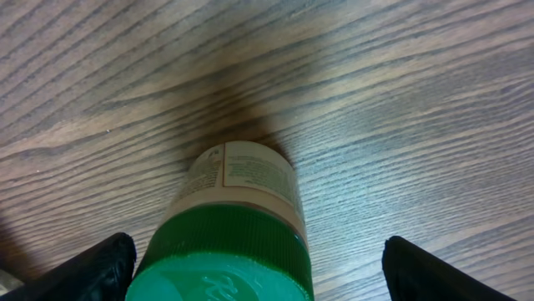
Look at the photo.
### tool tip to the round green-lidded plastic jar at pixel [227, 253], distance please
The round green-lidded plastic jar at pixel [227, 253] sits 22 mm from the gripper's fingertips.

